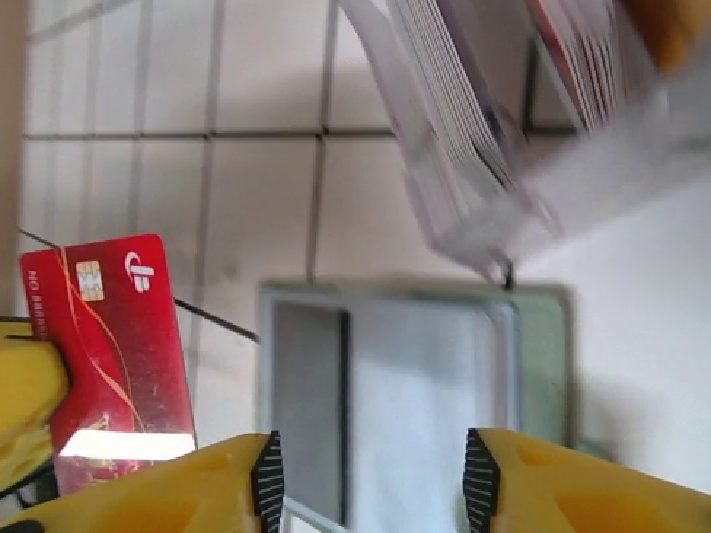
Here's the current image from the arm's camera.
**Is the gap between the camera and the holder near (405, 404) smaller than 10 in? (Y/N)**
Y.

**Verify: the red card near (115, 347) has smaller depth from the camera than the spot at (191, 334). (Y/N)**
Y.

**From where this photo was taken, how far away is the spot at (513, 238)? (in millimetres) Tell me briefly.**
The spot at (513, 238) is at a depth of 167 mm.

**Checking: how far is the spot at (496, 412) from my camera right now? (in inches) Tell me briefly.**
The estimated depth of the spot at (496, 412) from the camera is 7.1 in.

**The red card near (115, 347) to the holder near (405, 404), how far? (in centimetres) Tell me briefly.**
The red card near (115, 347) and the holder near (405, 404) sit about 10.2 cm from each other.

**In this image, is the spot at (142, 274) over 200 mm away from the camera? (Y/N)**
N.

